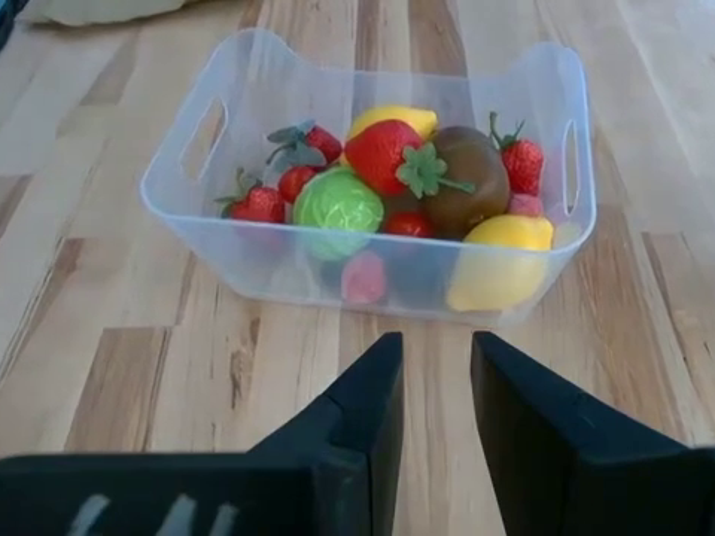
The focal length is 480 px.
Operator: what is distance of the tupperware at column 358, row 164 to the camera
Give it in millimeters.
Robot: I'd estimate 266 millimeters.
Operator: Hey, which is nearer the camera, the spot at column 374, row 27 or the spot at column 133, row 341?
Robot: The nearer one is the spot at column 133, row 341.
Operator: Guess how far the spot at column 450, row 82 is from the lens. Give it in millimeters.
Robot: It's about 302 millimeters away.
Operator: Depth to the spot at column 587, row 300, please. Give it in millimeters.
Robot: About 256 millimeters from the camera.
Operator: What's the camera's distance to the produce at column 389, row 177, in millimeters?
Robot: I'd estimate 261 millimeters.
